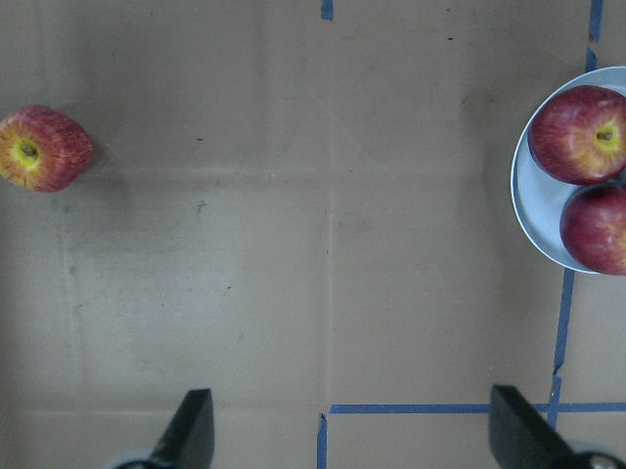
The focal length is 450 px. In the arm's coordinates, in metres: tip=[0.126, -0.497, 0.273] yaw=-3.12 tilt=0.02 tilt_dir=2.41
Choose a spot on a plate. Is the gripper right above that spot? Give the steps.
Plate: at (540, 195)
Going straight down, the gripper lands at: (325, 262)
Error right in the picture: about 0.195 m
Error up in the picture: about 0.060 m
Picture right, in the arm's axes = (cos(yaw), sin(yaw)) = (cos(-3.12), sin(-3.12)) = (-1.000, -0.022)
Picture up, in the arm's axes = (-sin(yaw), cos(yaw)) = (0.022, -1.000)
Move = error right * picture right + error up * picture up = 0.195 * (-1.000, -0.022) + 0.060 * (0.022, -1.000) = (-0.194, -0.064) m
Target = tip + move = (0.126, -0.497) + (-0.194, -0.064) = (-0.068, -0.561) m
Length of the move = sqrt((-0.194)^2 + (-0.064)^2) = 0.204 m
Lined up (within 0.02 m)? 0.204 >= 0.02, so no
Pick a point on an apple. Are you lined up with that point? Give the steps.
Apple: at (46, 149)
Going straight down, the gripper lands at: (325, 262)
Error right in the picture: about -0.217 m
Error up in the picture: about 0.106 m
Picture right, in the arm's axes = (cos(yaw), sin(yaw)) = (cos(-3.12), sin(-3.12)) = (-1.000, -0.022)
Picture up, in the arm's axes = (-sin(yaw), cos(yaw)) = (0.022, -1.000)
Move = error right * picture right + error up * picture up = -0.217 * (-1.000, -0.022) + 0.106 * (0.022, -1.000) = (0.219, -0.101) m
Target = tip + move = (0.126, -0.497) + (0.219, -0.101) = (0.345, -0.598) m
Length of the move = sqrt(0.219^2 + (-0.101)^2) = 0.241 m
Lined up (within 0.02 m)? 0.241 >= 0.02, so no
